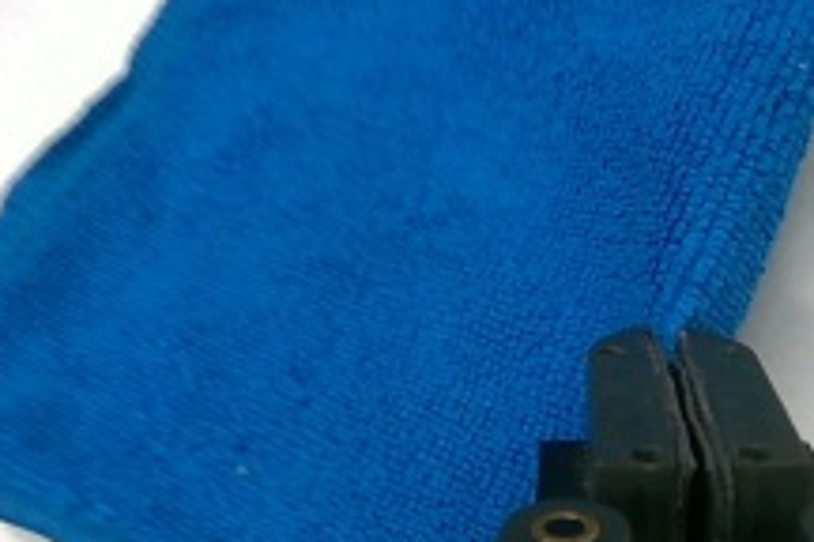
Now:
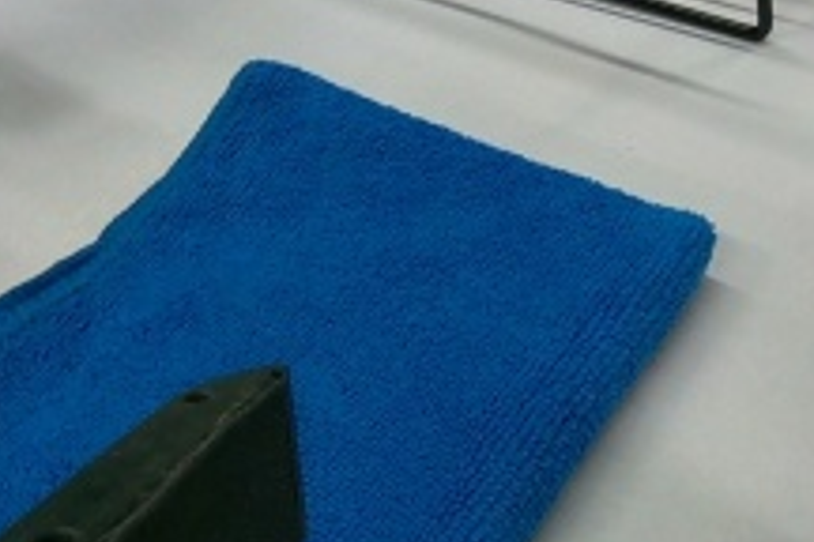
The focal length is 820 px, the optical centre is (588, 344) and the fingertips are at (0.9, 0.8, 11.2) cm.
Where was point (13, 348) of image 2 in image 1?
[77, 208]
